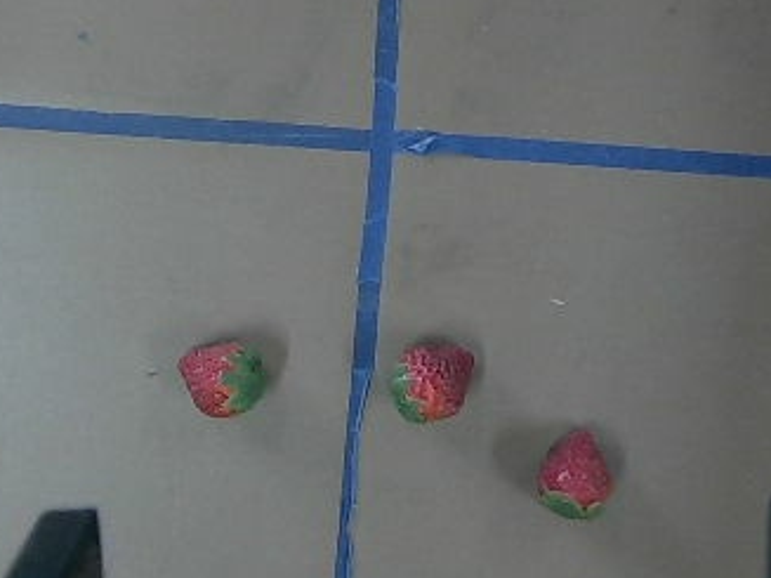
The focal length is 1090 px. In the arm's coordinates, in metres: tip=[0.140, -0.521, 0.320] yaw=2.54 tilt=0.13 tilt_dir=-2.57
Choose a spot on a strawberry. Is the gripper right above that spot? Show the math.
Strawberry: at (225, 371)
Going straight down, the gripper lands at: (345, 277)
Error right in the image ≈ -0.050 m
Error up in the image ≈ -0.035 m
Image right, in the arm's axes = (cos(yaw), sin(yaw)) = (cos(2.54), sin(2.54)) = (-0.824, 0.566)
Image up, in the arm's axes = (-sin(yaw), cos(yaw)) = (-0.566, -0.824)
Move = error right × image right + error up × image up = -0.050 × (-0.824, 0.566) + (-0.035) × (-0.566, -0.824) = (0.061, 0.001) m
New position = tip + move = (0.140, -0.521) + (0.061, 0.001) = (0.201, -0.520) m
Distance to move = √(0.061² + 0.001²) = 0.061 m
Lined up (within 0.02 m)? 0.061 ≥ 0.02, so no
